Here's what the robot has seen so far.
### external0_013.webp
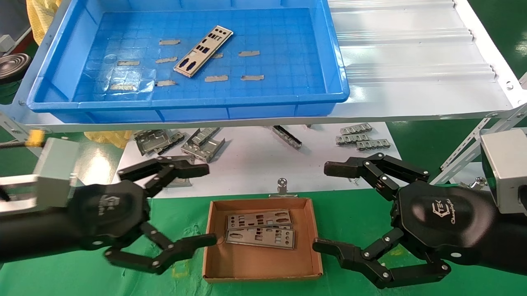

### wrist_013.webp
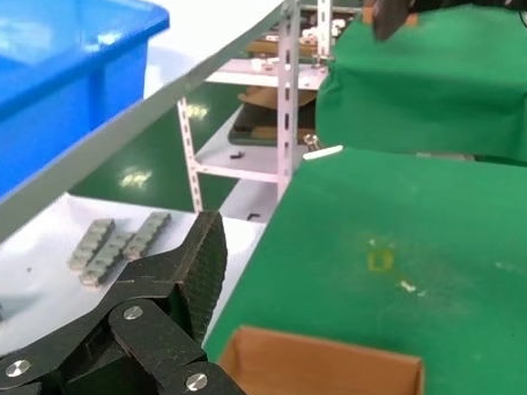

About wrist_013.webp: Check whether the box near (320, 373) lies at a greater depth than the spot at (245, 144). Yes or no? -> No.
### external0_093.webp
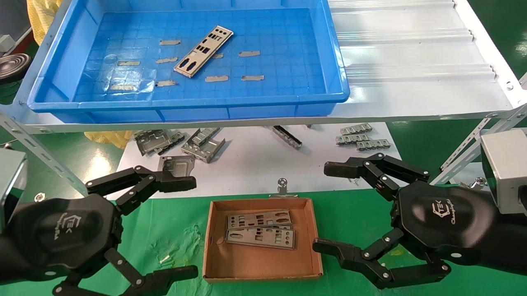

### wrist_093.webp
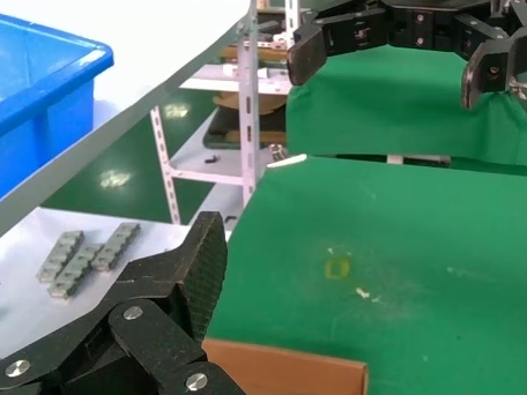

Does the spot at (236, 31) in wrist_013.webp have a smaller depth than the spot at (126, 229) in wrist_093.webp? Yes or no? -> Yes.
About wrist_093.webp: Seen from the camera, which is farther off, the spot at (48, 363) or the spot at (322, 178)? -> The spot at (322, 178).
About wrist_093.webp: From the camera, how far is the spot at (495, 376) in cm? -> 55 cm.
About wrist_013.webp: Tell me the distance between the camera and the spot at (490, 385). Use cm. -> 50 cm.
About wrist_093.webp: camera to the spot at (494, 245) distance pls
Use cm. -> 74 cm.
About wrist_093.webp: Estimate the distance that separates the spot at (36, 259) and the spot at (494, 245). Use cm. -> 75 cm.
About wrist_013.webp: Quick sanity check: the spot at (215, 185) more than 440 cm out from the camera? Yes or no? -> No.
